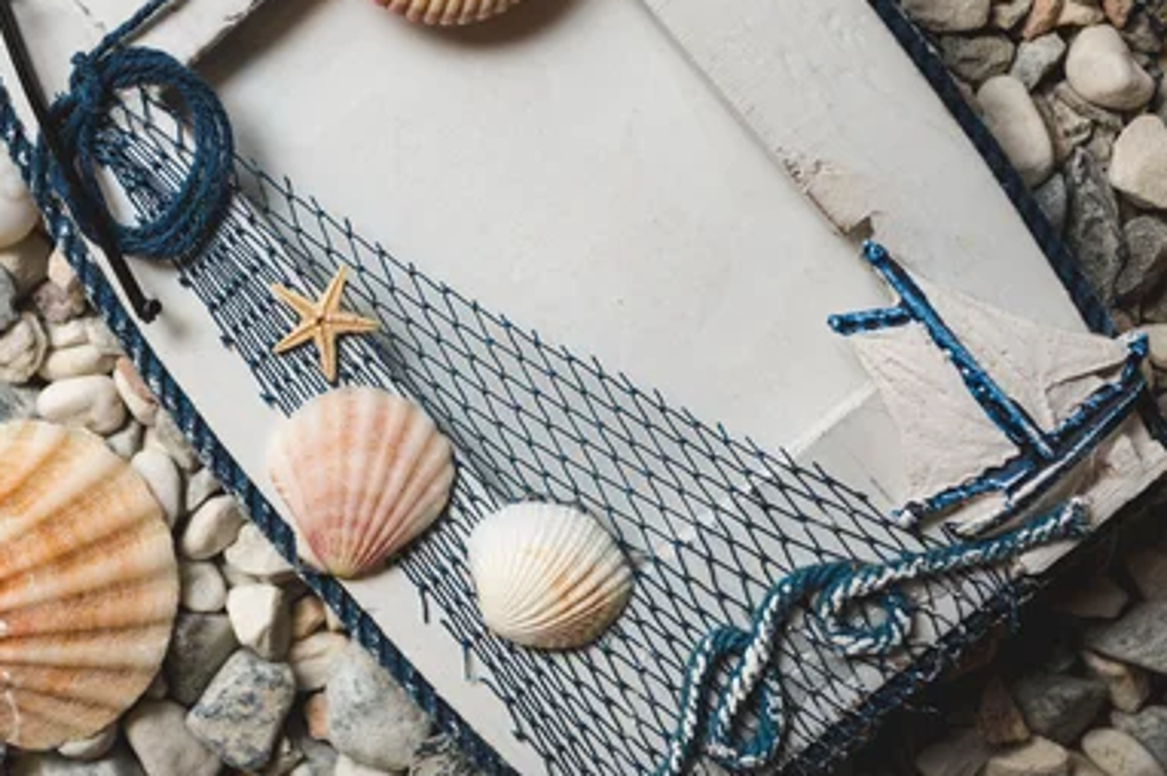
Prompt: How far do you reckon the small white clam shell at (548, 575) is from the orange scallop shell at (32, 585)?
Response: 10.7 cm.

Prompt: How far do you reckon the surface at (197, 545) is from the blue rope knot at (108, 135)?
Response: 9.4 cm.

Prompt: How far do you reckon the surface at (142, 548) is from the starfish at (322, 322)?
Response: 6.6 cm.

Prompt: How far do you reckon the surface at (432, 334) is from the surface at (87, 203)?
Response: 7.7 cm.

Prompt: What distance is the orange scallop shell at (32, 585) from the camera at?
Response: 52.5 cm.

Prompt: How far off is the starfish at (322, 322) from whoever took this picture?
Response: 51.3 cm.

